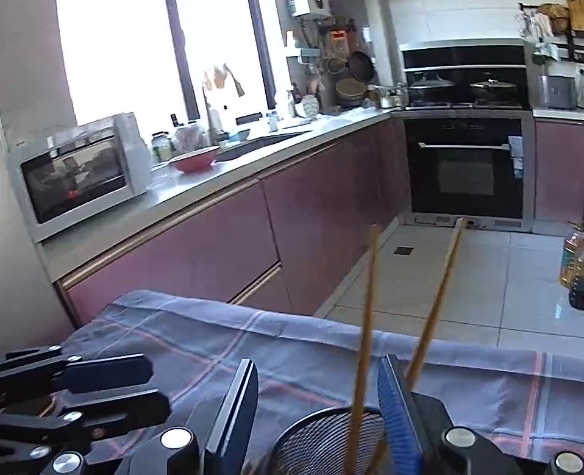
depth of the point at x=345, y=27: 100.8 in.
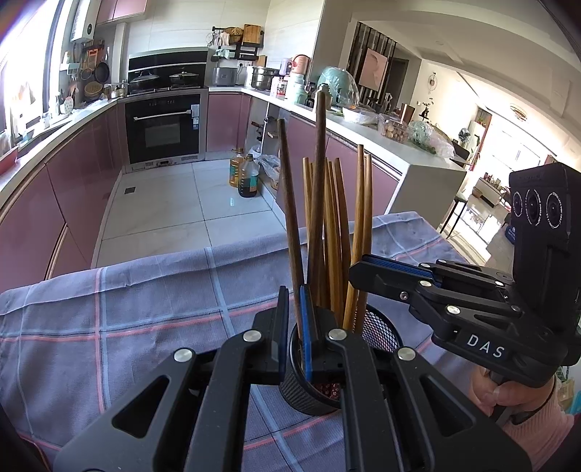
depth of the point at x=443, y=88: 129.3 in.
